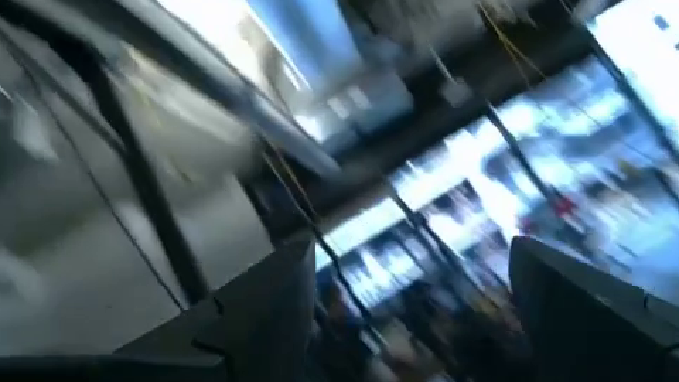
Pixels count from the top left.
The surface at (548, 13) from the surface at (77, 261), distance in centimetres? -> 411
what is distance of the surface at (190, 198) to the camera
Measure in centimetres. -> 401
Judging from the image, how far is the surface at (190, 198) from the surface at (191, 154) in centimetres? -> 54
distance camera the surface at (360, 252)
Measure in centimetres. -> 363
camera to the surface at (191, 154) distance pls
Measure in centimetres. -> 361
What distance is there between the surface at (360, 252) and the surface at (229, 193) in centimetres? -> 125
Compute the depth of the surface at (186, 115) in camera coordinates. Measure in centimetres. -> 317
